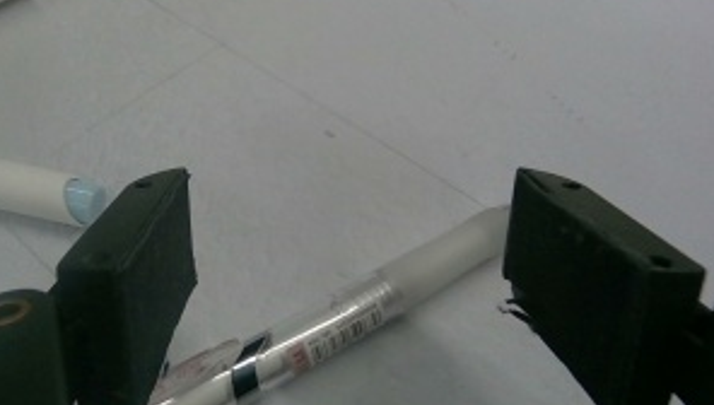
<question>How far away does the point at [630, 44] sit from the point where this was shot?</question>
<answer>21.7 centimeters.</answer>
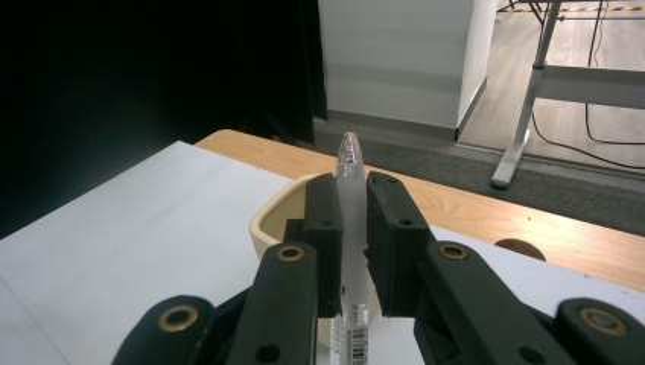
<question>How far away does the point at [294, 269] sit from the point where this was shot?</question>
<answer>6.5 centimeters.</answer>
